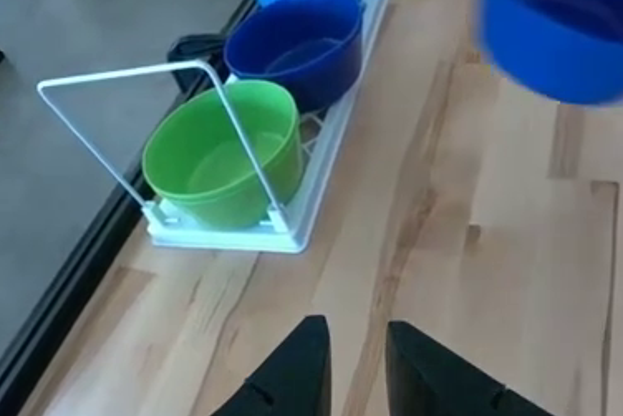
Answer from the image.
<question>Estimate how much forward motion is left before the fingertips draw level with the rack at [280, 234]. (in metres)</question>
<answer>0.264</answer>
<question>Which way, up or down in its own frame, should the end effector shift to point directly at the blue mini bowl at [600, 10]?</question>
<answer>up</answer>
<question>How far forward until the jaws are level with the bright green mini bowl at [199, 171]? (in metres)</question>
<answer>0.344</answer>
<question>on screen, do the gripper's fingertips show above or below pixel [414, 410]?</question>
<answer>Above</answer>
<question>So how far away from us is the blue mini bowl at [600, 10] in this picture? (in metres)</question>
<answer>0.279</answer>
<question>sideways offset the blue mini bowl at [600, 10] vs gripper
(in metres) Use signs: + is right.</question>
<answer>+0.140</answer>
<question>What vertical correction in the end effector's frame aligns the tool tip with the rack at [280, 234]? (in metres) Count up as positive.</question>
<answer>-0.065</answer>
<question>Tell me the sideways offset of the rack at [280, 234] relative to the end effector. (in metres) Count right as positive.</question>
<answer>-0.034</answer>
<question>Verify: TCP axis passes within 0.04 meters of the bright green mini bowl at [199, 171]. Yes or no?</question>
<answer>No</answer>
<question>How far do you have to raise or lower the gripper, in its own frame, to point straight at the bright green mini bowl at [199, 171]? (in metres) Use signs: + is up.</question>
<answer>-0.037</answer>
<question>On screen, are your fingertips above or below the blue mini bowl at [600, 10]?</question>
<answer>Below</answer>
